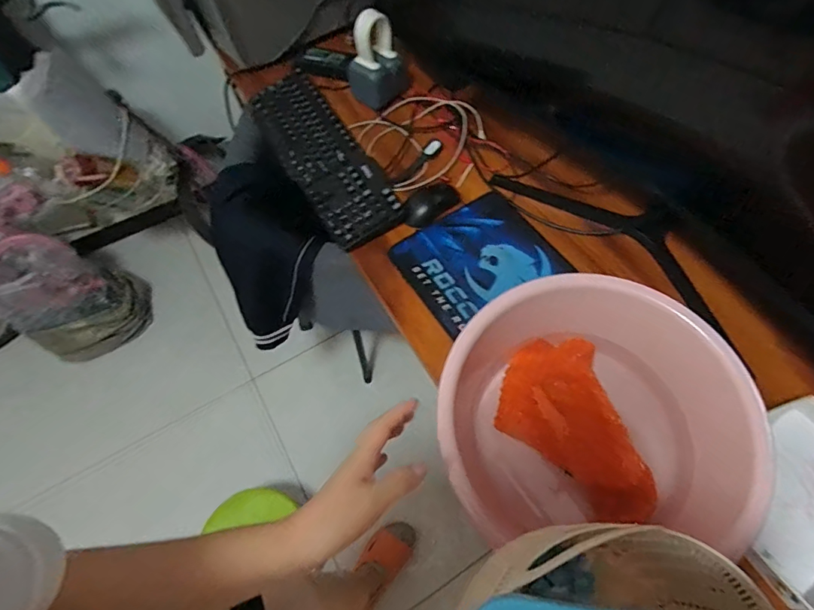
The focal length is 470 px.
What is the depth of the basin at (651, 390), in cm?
57.9
